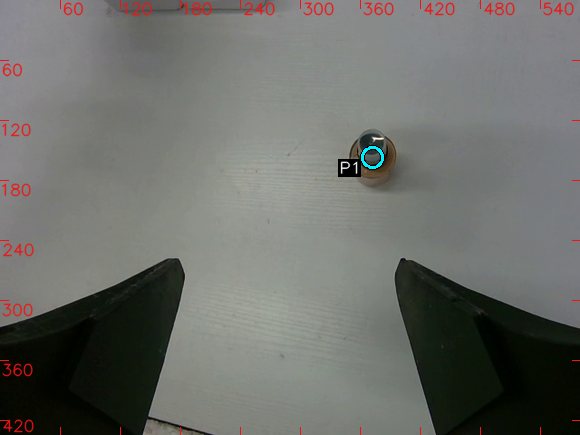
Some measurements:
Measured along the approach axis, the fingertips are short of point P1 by 4.3 inches.
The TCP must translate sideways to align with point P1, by 2.3 inches right.
